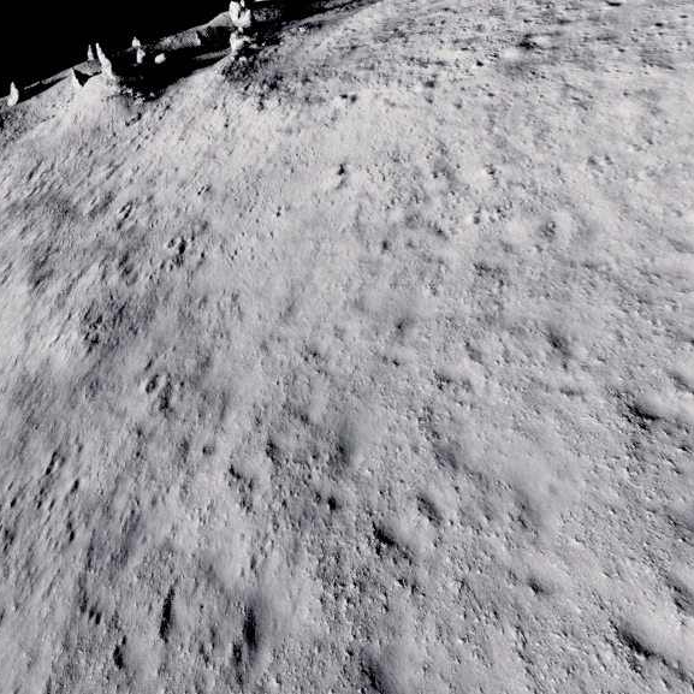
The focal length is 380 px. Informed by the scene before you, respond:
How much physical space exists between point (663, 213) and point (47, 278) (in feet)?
87.5

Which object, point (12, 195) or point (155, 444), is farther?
point (12, 195)

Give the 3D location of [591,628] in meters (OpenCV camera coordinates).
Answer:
(3.80, 4.39, 5.97)

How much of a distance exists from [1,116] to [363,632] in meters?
82.7

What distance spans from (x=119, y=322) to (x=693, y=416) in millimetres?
18289

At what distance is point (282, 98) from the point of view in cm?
2744

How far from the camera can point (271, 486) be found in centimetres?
918

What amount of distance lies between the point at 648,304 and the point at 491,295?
3598mm

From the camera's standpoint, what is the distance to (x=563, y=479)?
753 centimetres

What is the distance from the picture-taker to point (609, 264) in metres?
10.5

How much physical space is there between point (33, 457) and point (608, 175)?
20.5 m

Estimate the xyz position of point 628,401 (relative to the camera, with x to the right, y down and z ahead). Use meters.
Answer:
(5.89, 1.14, 8.15)

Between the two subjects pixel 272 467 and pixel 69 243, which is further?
pixel 69 243

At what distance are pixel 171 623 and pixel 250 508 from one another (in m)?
2.62

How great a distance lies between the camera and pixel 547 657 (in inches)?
232

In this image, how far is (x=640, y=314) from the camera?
9.33m

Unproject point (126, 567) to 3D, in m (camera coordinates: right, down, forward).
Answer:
(-5.18, 5.18, 8.83)

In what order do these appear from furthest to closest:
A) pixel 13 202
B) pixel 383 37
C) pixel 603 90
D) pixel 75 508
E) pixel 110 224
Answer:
pixel 13 202 > pixel 383 37 > pixel 110 224 > pixel 603 90 > pixel 75 508

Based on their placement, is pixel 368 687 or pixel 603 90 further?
pixel 603 90

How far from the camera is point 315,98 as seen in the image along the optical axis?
990 inches

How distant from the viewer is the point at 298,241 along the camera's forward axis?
51.8ft

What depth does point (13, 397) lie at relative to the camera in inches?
578

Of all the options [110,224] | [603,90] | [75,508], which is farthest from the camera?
[110,224]
